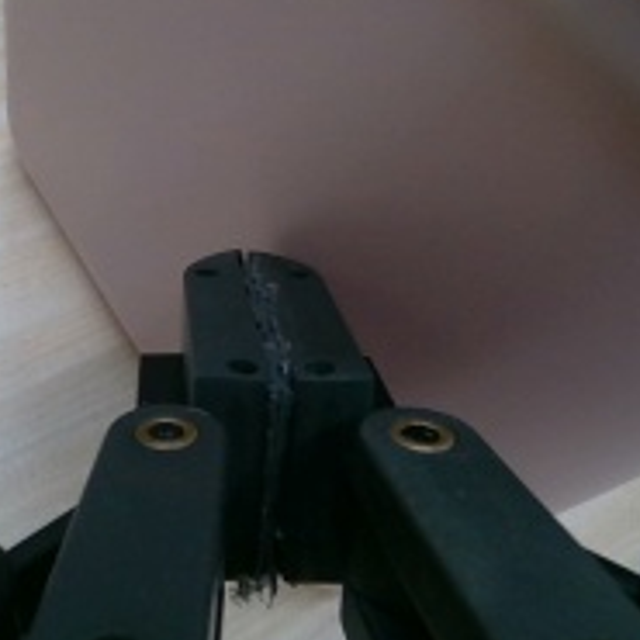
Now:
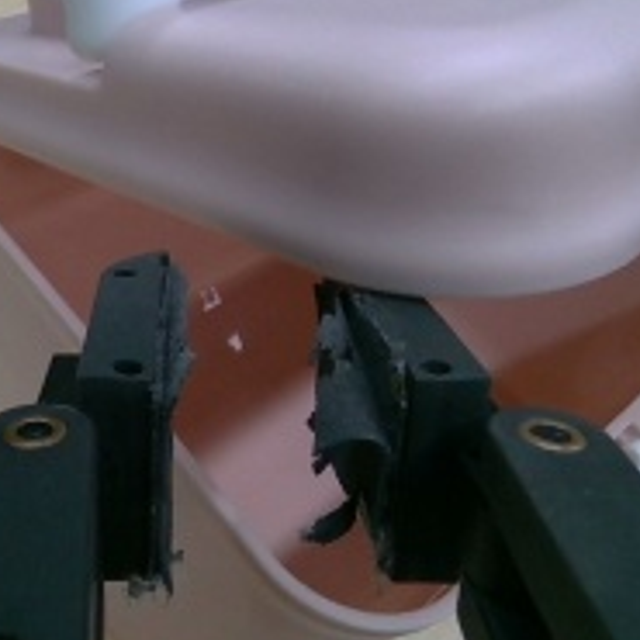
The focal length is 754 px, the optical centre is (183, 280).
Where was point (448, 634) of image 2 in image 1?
out of view
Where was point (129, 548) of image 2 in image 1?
on the gripper
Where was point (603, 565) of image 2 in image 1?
on the gripper
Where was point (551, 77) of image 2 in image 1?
out of view
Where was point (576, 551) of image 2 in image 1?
on the gripper
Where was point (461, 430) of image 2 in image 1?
on the gripper
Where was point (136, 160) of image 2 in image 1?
out of view
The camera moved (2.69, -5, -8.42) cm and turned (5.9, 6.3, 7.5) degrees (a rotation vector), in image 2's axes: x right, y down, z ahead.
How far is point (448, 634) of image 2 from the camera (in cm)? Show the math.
Match in image 1: out of view, so can't triangulate
Depth: about 25.4 cm
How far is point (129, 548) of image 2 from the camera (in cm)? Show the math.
Match in image 1: it moves with the camera, so can't triangulate
Depth: about 7.9 cm
